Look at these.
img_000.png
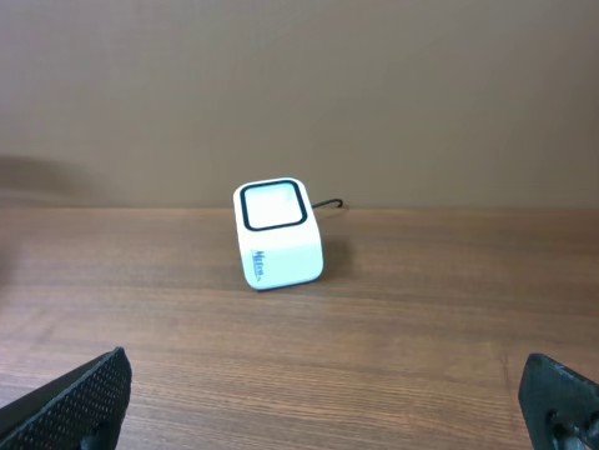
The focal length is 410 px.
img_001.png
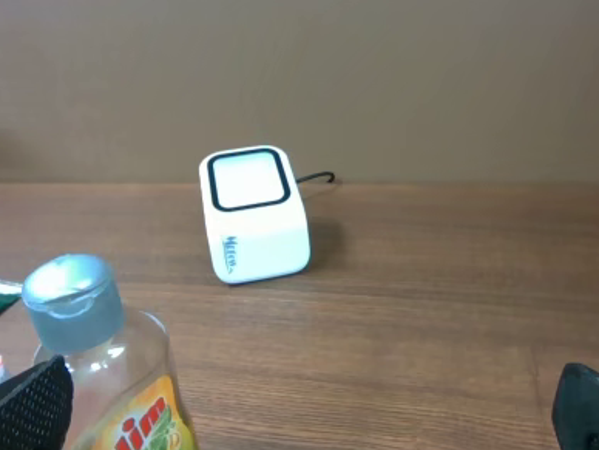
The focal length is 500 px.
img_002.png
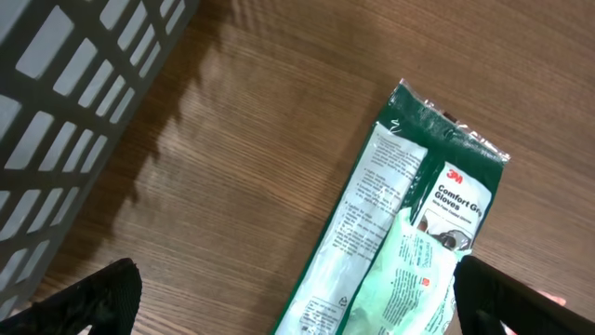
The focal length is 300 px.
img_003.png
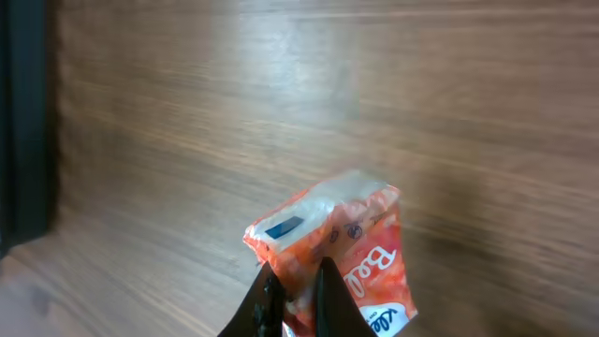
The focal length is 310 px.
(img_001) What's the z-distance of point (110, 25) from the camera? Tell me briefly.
Point (110, 25) appears at a camera distance of 23.8in.
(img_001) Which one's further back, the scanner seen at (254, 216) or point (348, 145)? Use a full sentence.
From the camera's viewpoint, the farther of the scanner seen at (254, 216) and point (348, 145) is point (348, 145).
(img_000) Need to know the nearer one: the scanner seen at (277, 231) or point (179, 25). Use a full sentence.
Checking the scanner seen at (277, 231) against point (179, 25), the one with less depth is the scanner seen at (277, 231).
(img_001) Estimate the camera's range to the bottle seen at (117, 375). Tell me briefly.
The depth of the bottle seen at (117, 375) is 7.5in.
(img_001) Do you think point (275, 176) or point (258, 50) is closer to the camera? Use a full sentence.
Weighing point (275, 176) against point (258, 50) for camera distance, the nearer is point (275, 176).
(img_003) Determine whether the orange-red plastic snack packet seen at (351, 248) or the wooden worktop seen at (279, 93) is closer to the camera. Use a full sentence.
Looking at the orange-red plastic snack packet seen at (351, 248) and the wooden worktop seen at (279, 93), the camera sits closer to the orange-red plastic snack packet.
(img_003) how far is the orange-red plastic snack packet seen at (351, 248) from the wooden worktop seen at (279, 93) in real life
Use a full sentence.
Taking depth into account, the wooden worktop seen at (279, 93) and the orange-red plastic snack packet seen at (351, 248) are 4.8in apart.
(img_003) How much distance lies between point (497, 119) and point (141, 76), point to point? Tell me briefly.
From point (497, 119) to point (141, 76) it is 10.0in.
